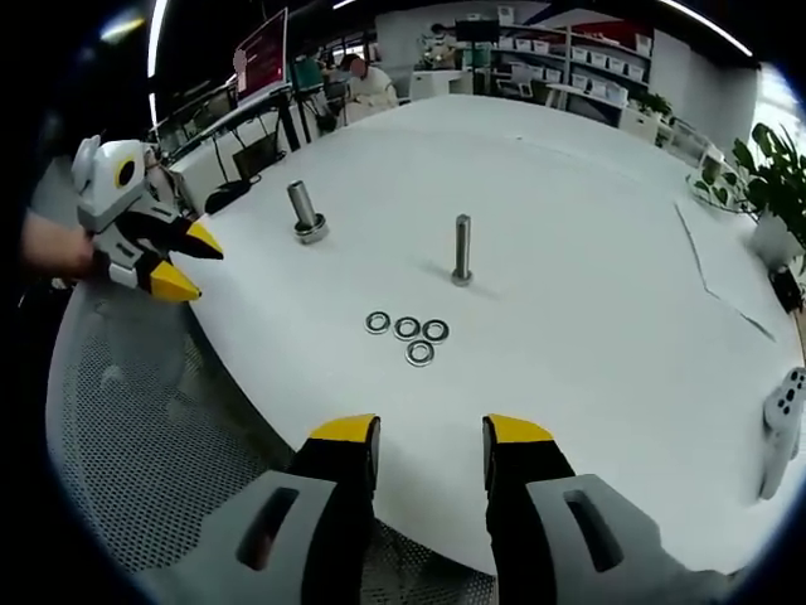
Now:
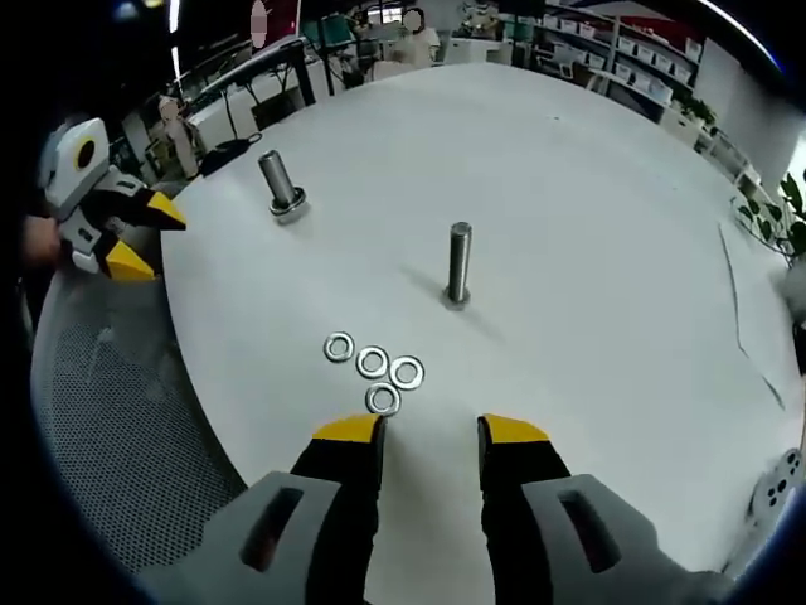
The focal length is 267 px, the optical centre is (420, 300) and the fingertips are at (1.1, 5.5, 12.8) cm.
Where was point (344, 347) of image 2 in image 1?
[381, 322]
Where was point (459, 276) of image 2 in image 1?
[463, 258]
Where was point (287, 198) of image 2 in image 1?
[310, 221]
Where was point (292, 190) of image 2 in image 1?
[314, 216]
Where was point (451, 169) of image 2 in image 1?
[443, 188]
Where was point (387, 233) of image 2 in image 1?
[399, 240]
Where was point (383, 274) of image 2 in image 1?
[402, 268]
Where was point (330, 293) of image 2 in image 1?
[361, 287]
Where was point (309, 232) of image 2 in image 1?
[331, 248]
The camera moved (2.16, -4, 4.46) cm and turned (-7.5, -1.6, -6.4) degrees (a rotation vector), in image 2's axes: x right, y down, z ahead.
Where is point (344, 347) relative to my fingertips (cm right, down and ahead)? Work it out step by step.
Same point in image 1: (381, 322)
Lens distortion: small
With the camera's turn undone = (381, 322) rotated by (7.5, 1.6, 6.4) degrees = (388, 283)
Disparity in y = 283 - 347 = -64 px
Pixels from centre = 283 - 300 = -17 px
Depth = (focal length * move down - pixels from centre * move ahead) / disparity = (267 * (-4) - (-17) * 4.46) / (-64) = (-1068 - (-75.82)) / (-64) = -992.18 / (-64) = 15.5 cm
Right of the camera: about -4.6 cm
Down from the camera: about 2.8 cm
Offset = (right, down, depth) - fingertips = (-4.6, 2.8, 15.5) - (1.1, 5.5, 12.8) = (-5.7, -2.7, 2.7) cm
Would closing now pinch that exact spot? no
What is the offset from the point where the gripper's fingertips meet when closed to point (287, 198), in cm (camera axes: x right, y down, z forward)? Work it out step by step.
Same point in image 1: (310, 221)
Lens distortion: too large to triangulate
Depth: about 20.2 cm
Right of the camera: about -11.7 cm
Down from the camera: about -9.0 cm
Offset = (right, down, depth) - fingertips = (-11.7, -9.0, 20.2) - (1.1, 5.5, 12.8) = (-12.8, -14.5, 7.4) cm
Would closing now pinch that exact spot? no
